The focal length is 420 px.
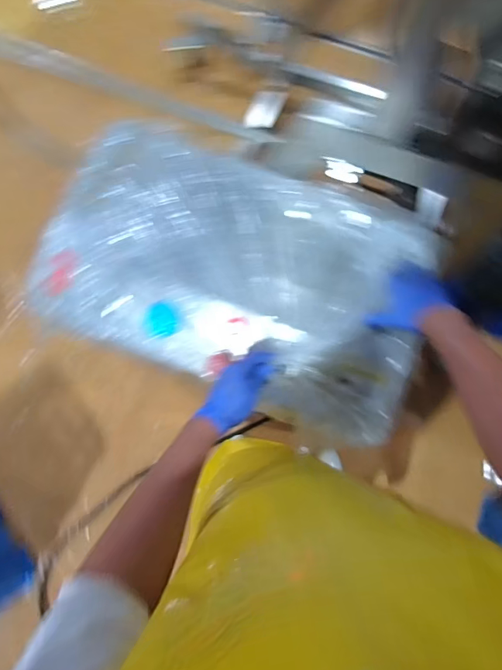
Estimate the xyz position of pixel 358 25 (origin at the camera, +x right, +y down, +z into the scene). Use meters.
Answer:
(0.476, -1.363, 1.760)

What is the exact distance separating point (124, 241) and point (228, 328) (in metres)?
0.243

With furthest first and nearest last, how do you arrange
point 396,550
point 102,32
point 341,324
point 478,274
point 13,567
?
point 102,32, point 13,567, point 478,274, point 341,324, point 396,550

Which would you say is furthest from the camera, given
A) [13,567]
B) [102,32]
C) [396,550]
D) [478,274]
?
[102,32]

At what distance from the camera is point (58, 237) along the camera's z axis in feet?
2.476

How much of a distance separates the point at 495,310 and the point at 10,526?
5.661 ft

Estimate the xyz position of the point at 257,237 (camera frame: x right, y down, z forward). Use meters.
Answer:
(0.012, -0.177, 0.748)

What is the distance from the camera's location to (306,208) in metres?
0.766

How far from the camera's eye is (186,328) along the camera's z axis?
0.739m

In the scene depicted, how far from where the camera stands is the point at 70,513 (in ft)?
4.769

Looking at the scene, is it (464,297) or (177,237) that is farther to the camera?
(464,297)

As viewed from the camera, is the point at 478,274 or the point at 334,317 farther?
the point at 478,274

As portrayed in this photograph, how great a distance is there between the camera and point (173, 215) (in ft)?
2.513

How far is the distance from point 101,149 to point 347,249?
507 mm

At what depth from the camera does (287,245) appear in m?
0.743

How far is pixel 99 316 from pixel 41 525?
3.350 ft

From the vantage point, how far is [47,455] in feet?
4.927

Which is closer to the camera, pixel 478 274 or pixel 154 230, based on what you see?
pixel 154 230

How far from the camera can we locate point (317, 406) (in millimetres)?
716

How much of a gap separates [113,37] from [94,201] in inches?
74.67

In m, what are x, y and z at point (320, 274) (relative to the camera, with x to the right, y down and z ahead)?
(0.126, -0.109, 0.735)

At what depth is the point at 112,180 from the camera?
2.585 ft

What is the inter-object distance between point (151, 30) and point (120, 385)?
1.777m
